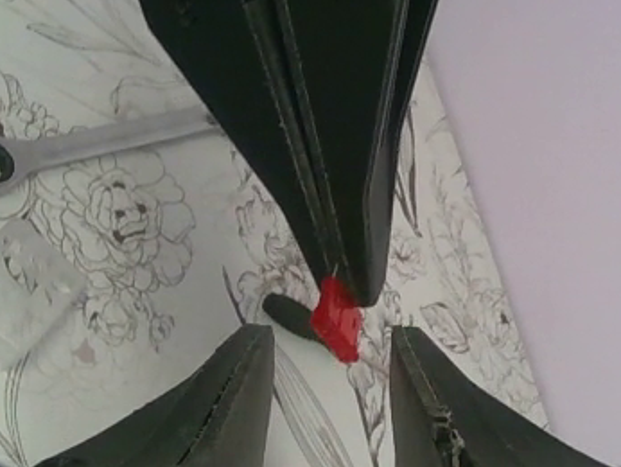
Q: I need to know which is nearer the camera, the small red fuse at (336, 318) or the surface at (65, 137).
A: small red fuse at (336, 318)
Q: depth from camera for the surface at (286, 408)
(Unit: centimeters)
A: 45.3
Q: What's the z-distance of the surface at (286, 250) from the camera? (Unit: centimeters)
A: 52.0
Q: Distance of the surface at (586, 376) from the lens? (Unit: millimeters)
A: 680
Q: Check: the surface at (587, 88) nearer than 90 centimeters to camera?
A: Yes
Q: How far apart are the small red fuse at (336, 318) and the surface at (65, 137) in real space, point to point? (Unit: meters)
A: 0.316
